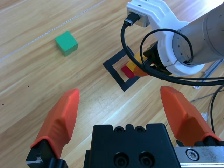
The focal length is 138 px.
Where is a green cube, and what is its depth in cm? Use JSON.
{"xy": [67, 42], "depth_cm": 33.6}
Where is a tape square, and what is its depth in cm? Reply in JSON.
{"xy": [112, 69], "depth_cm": 40.4}
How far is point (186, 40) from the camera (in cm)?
18.7
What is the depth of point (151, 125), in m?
0.079
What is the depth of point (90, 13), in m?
0.406
